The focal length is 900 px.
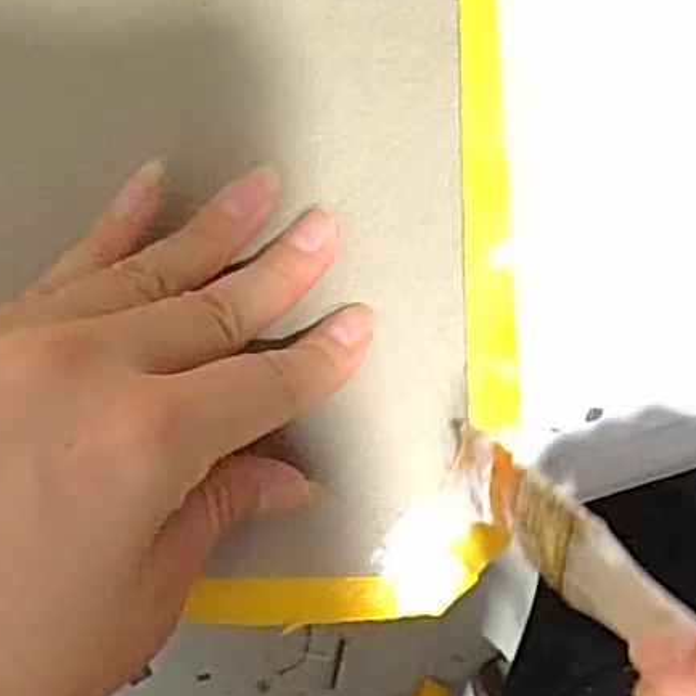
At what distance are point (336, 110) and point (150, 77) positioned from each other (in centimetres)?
5.1

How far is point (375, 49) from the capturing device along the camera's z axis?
0.825 feet

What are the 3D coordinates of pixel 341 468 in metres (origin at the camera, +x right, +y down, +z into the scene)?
(-0.002, 0.032, 0.235)

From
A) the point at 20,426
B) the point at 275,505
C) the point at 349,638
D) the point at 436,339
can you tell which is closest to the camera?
the point at 20,426

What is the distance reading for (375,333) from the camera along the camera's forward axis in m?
0.24

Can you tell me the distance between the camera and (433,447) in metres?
0.24

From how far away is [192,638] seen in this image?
92.8cm

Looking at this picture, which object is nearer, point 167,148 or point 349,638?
point 167,148

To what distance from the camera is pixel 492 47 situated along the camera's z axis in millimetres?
252

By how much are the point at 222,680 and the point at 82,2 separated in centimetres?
80.6

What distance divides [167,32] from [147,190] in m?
0.05

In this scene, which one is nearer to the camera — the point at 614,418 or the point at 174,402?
the point at 174,402

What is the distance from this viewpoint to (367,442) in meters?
0.24

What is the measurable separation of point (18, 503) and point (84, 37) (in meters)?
0.14

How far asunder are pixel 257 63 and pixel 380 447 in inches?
4.31

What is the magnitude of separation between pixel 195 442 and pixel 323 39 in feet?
0.43

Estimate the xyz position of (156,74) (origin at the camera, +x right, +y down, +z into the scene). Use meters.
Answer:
(-0.052, -0.074, 0.248)

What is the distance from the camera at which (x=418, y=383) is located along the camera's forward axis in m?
0.24

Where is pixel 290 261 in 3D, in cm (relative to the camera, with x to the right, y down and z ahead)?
(-1.5, -2.2, 22.8)

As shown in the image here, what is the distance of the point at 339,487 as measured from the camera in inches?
9.21

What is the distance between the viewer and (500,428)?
0.24m

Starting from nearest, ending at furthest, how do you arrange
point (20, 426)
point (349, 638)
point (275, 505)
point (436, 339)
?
point (20, 426) → point (275, 505) → point (436, 339) → point (349, 638)

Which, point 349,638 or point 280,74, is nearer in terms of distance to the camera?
point 280,74
